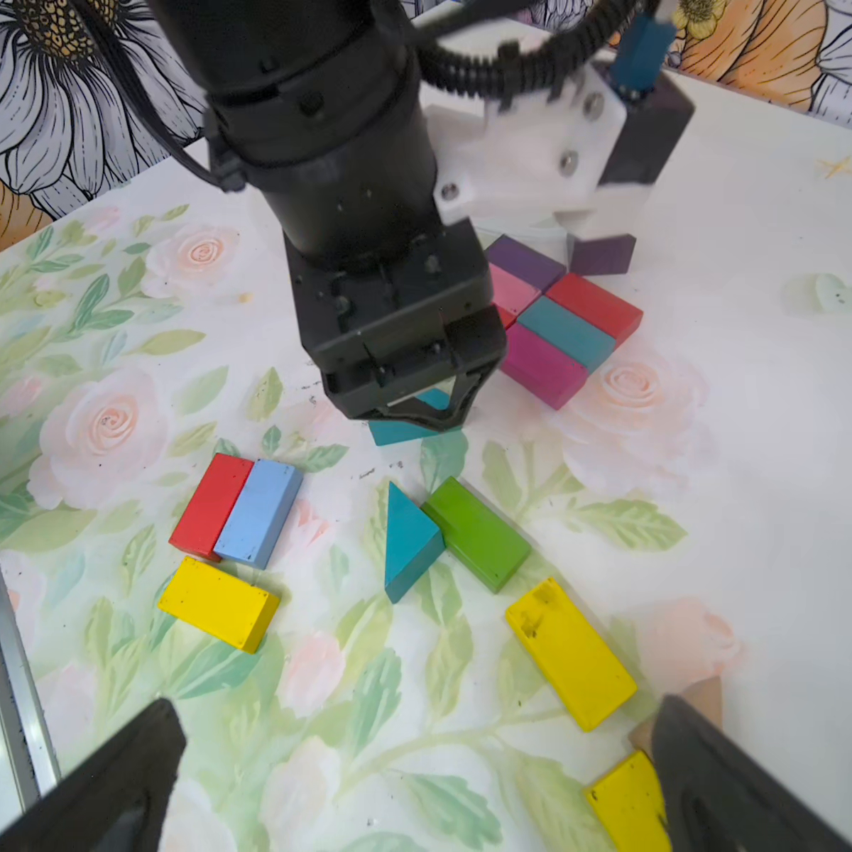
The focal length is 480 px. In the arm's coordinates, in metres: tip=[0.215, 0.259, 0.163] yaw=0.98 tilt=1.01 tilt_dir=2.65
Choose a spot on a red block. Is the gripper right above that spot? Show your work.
Red block: pixel (209, 508)
Spot straight below the gripper: (464, 740)
Offset right in the picture ≈ -0.146 m
Offset up in the picture ≈ 0.109 m
Picture right, in the arm's axes = (cos(yaw), sin(yaw)) = (cos(0.98), sin(0.98)) = (0.557, 0.830)
Picture up, in the arm's axes = (-sin(yaw), cos(yaw)) = (-0.830, 0.557)
Move = offset right × picture right + offset up × picture up = -0.146 × (0.557, 0.830) + 0.109 × (-0.830, 0.557) = (-0.172, -0.060) m
New position = tip + move = (0.215, 0.259) + (-0.172, -0.060) = (0.043, 0.199) m
Length of the move = √((-0.172)² + (-0.060)²) = 0.182 m
Lined up (within 0.02 m)? 0.182 ≥ 0.02, so no
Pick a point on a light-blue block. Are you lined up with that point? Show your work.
Light-blue block: pixel (257, 511)
Spot straight below the gripper: (464, 740)
Offset right in the picture ≈ -0.115 m
Offset up in the picture ≈ 0.107 m
Picture right, in the arm's axes = (cos(yaw), sin(yaw)) = (cos(0.98), sin(0.98)) = (0.557, 0.830)
Picture up, in the arm's axes = (-sin(yaw), cos(yaw)) = (-0.830, 0.557)
Move = offset right × picture right + offset up × picture up = -0.115 × (0.557, 0.830) + 0.107 × (-0.830, 0.557) = (-0.153, -0.036) m
New position = tip + move = (0.215, 0.259) + (-0.153, -0.036) = (0.062, 0.223) m
Length of the move = √((-0.153)² + (-0.036)²) = 0.157 m
Lined up (within 0.02 m)? 0.157 ≥ 0.02, so no
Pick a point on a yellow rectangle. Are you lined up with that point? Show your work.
Yellow rectangle: pixel (216, 603)
Spot straight below the gripper: (464, 740)
Offset right in the picture ≈ -0.131 m
Offset up in the picture ≈ 0.058 m
Picture right, in the arm's axes = (cos(yaw), sin(yaw)) = (cos(0.98), sin(0.98)) = (0.557, 0.830)
Picture up, in the arm's axes = (-sin(yaw), cos(yaw)) = (-0.830, 0.557)
Move = offset right × picture right + offset up × picture up = -0.131 × (0.557, 0.830) + 0.058 × (-0.830, 0.557) = (-0.121, -0.076) m
New position = tip + move = (0.215, 0.259) + (-0.121, -0.076) = (0.094, 0.183) m
Length of the move = √((-0.121)² + (-0.076)²) = 0.143 m
Lined up (within 0.02 m)? 0.143 ≥ 0.02, so no
